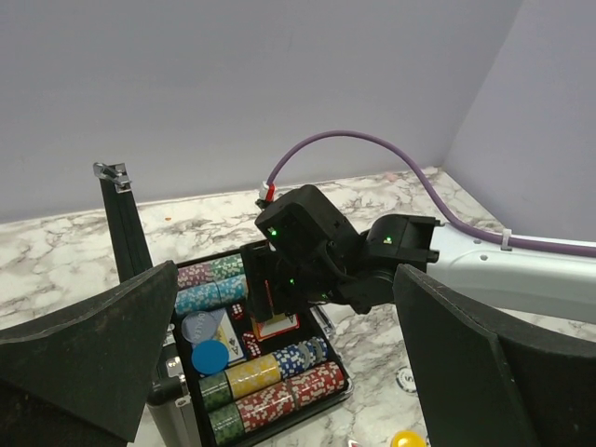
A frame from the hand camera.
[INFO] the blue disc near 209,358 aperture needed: 0.048 m
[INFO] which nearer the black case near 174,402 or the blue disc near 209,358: the black case
